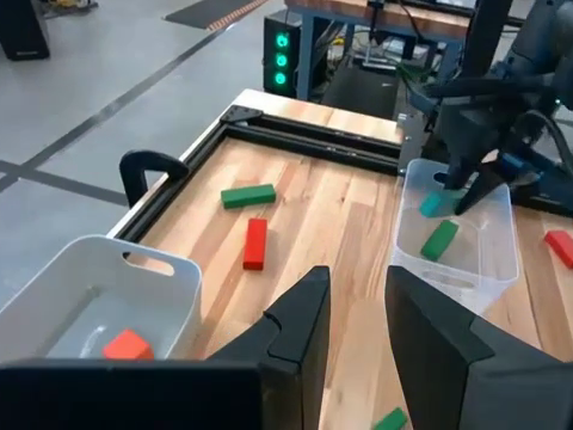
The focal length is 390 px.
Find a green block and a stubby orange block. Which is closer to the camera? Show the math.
Green block: at (258, 195), depth: about 55.3 cm
Stubby orange block: at (128, 346), depth: about 34.8 cm
Compare the depths: 34.8 < 55.3
Closer: stubby orange block
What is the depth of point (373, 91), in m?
2.16
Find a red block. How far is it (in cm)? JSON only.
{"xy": [562, 244], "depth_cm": 55.4}
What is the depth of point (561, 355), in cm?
43.3
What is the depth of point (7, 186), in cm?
176.7
